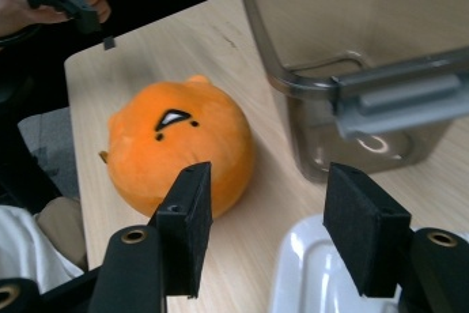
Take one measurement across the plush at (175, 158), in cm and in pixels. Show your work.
Actual size ≈ 11.5 cm
Edges: (127, 201), (236, 105)
Size in pixels = √((236 - 127)² + (201 - 105)²) = 145 px
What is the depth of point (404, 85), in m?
0.17
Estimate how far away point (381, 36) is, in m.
0.38
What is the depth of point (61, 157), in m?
1.41
